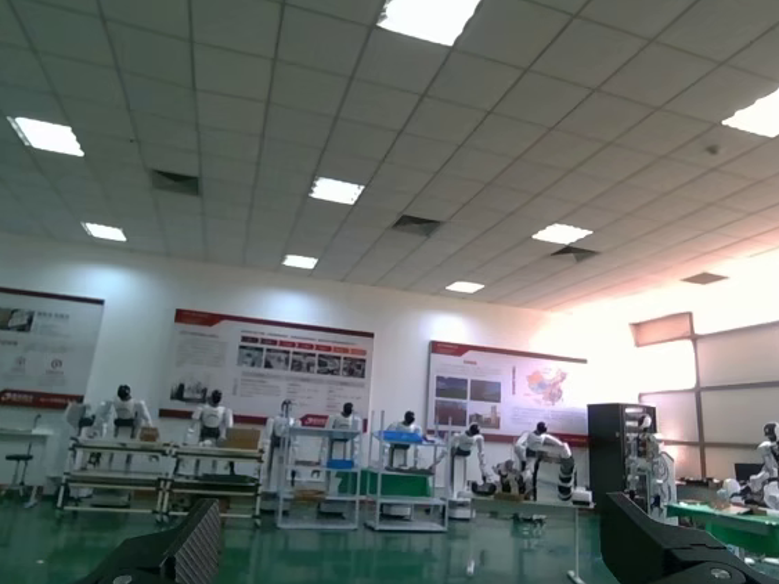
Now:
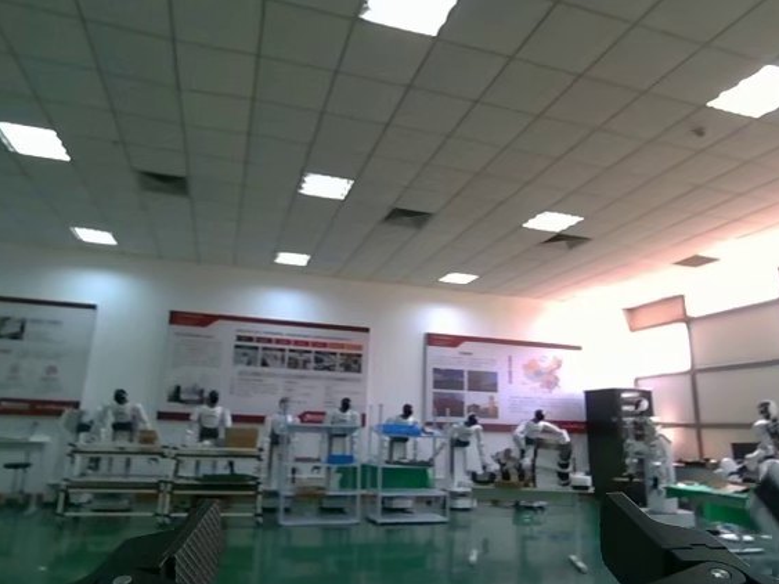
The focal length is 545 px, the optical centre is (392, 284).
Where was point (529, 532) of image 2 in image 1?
[527, 545]
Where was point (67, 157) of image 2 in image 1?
[80, 152]
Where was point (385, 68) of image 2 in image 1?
[400, 76]
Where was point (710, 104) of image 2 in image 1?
[725, 122]
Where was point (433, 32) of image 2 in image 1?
[449, 42]
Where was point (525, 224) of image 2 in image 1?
[534, 236]
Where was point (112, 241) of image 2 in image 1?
[122, 237]
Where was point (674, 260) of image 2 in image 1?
[682, 277]
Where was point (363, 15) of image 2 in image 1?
[380, 24]
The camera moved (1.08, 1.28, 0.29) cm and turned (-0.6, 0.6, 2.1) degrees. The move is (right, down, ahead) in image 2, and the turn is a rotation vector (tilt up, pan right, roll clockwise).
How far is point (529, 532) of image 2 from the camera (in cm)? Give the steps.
Same point in image 1: (527, 545)
Lens distortion: small
Without the rotation = (527, 545) rotated by (0.6, -0.6, -2.1) degrees = (530, 532)
Shift in x = 530 - 529 = 1 px, too small to triangulate
Estimated depth ≈ 641.1 cm
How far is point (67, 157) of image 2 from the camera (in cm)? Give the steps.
Same point in image 1: (80, 152)
Lens distortion: small
Without the rotation = (80, 152) rotated by (0.6, -0.6, -2.1) degrees = (67, 157)
Shift in x = 67 - 67 = 0 px, too small to triangulate
Estimated depth ≈ 536.9 cm
